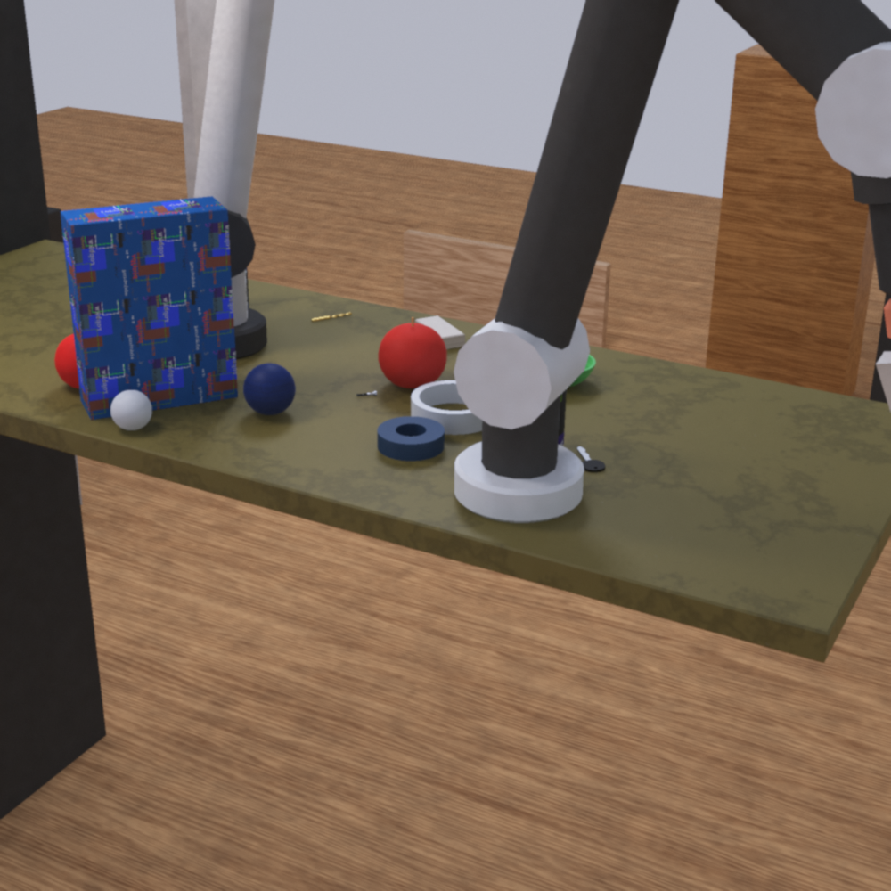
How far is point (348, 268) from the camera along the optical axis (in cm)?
496.8

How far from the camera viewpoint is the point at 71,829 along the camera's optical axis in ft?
7.475

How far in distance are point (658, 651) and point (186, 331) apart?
60.59 inches

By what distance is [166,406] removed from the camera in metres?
1.536

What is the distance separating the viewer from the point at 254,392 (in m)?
1.493

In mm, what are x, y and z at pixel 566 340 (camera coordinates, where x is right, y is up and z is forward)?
(109, 95, 1264)

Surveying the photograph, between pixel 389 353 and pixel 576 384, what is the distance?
219 millimetres

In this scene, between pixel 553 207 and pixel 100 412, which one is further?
pixel 100 412

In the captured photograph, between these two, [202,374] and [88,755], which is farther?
[88,755]

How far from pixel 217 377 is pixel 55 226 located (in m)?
3.345

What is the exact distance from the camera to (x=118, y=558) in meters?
3.083

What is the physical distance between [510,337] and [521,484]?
0.148 meters

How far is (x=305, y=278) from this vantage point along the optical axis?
4.863m

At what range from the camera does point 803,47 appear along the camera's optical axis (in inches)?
41.43

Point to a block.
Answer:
(445, 331)

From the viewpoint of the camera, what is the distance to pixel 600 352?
1.707m

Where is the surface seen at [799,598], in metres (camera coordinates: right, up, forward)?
(0.302, -0.130, 1.189)

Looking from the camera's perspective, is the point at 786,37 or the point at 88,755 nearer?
the point at 786,37

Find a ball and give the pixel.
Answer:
[269, 388]
